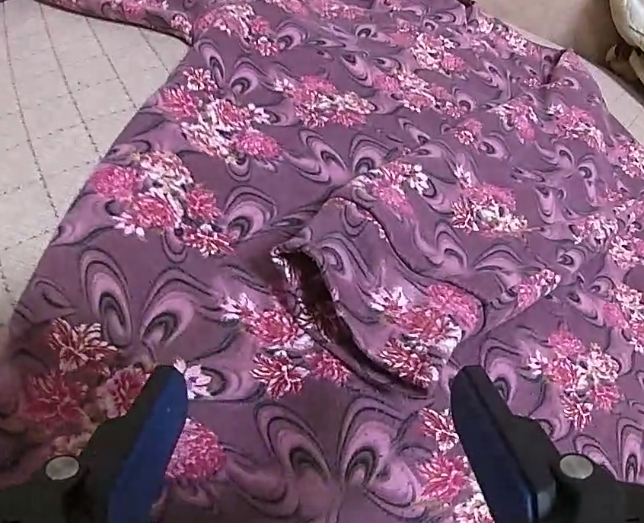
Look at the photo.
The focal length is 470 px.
Can you tell me whether the surface at (604, 36) or the surface at (320, 143) is closer to the camera?
The surface at (320, 143)
Find a purple floral long-sleeved garment and give the pixel. If something is missing from the image, reply "N/A".
(339, 164)
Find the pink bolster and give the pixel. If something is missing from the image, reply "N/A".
N/A
Please report the distance between the lens and the tape at pixel (503, 249). Measure in inches. If something is missing from the image, reply "N/A".
N/A
Let me know the depth of the surface at (627, 85). Measure in inches.
Around 21 in
